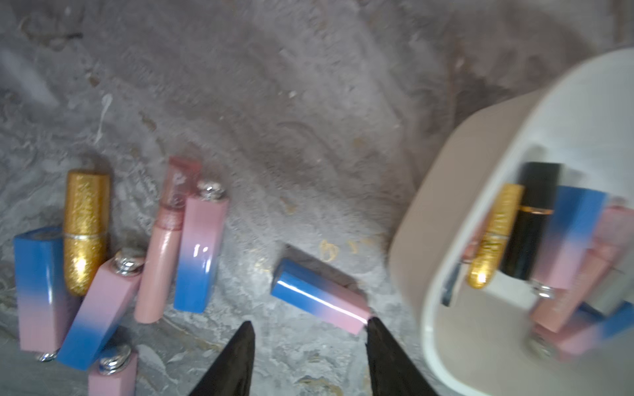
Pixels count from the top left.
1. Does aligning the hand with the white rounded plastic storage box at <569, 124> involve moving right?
yep
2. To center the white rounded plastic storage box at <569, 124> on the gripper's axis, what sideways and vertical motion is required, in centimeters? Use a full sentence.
Aligning the claw with the white rounded plastic storage box at <569, 124> in gripper coordinates takes 16cm right and 7cm up.
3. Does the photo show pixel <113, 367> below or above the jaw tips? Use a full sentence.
In the photo, pixel <113, 367> is below the jaw tips.
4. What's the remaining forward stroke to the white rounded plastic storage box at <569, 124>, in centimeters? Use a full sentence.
The gripper's remaining advance to be level with the white rounded plastic storage box at <569, 124> is 8cm.
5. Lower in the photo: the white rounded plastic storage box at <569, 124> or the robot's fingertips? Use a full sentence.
In the photo, the robot's fingertips appear lower than the white rounded plastic storage box at <569, 124>.
